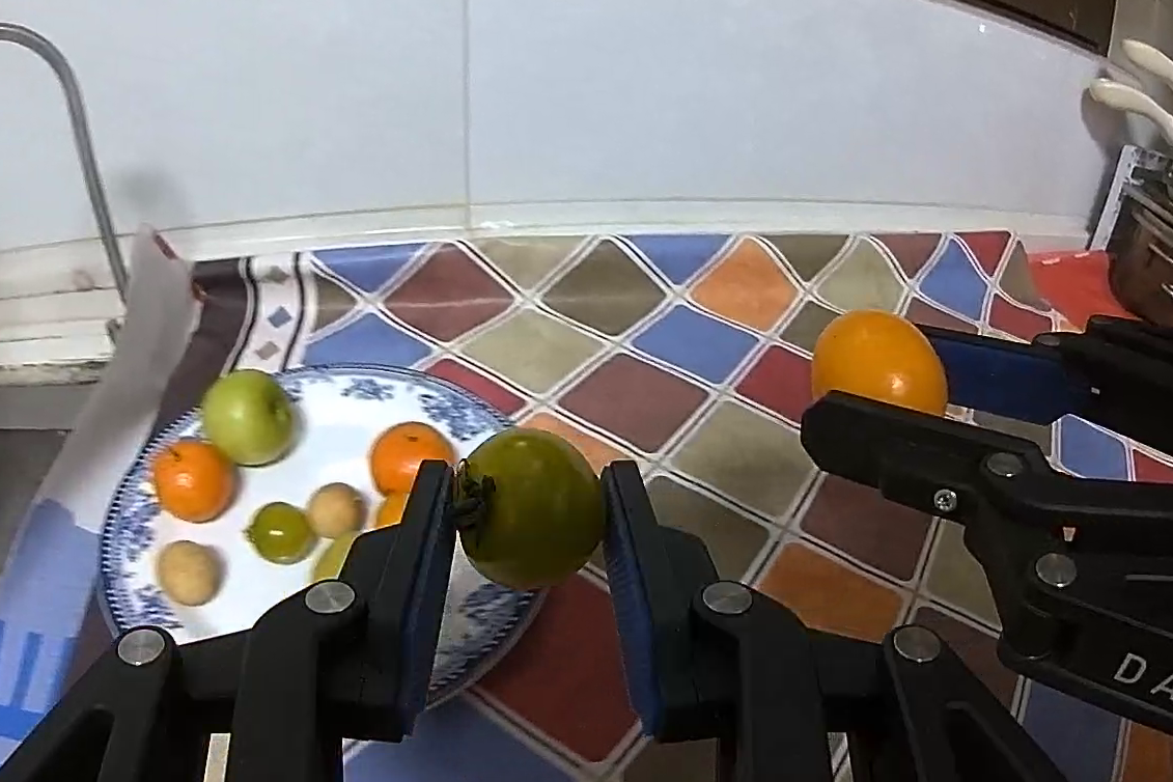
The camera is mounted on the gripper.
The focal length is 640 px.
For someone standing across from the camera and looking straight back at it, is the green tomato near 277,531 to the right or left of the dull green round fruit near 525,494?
right

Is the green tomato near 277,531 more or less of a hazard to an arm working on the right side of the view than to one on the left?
less

